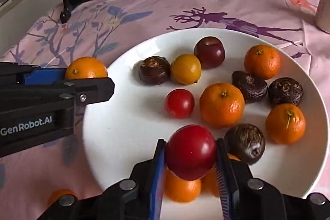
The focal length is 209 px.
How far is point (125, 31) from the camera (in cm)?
34.8
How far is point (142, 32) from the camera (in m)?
0.339
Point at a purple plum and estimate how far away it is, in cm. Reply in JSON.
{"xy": [209, 52], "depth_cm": 24.6}
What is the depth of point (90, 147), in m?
0.175
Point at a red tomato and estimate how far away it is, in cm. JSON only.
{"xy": [190, 151], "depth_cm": 10.5}
